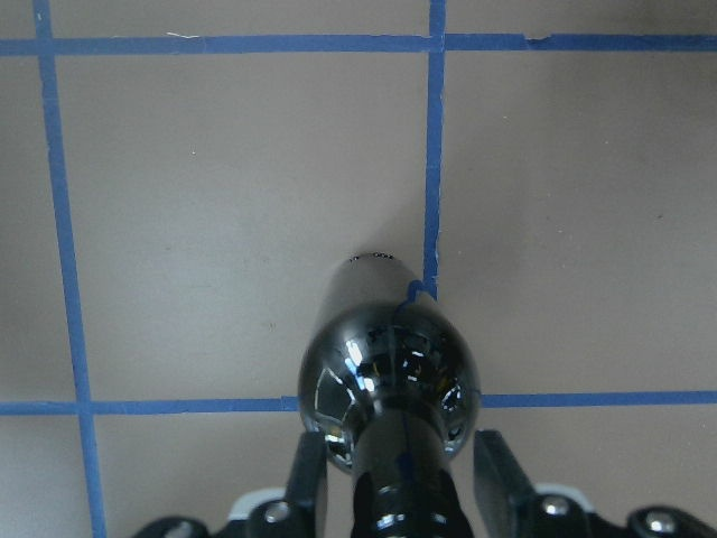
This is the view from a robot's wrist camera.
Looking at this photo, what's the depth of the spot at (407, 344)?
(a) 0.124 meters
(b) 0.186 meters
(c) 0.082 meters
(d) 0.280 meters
b

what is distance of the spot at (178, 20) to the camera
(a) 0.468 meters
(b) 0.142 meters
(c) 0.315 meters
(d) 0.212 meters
c

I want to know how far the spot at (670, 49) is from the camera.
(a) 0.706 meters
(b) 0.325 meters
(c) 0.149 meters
b

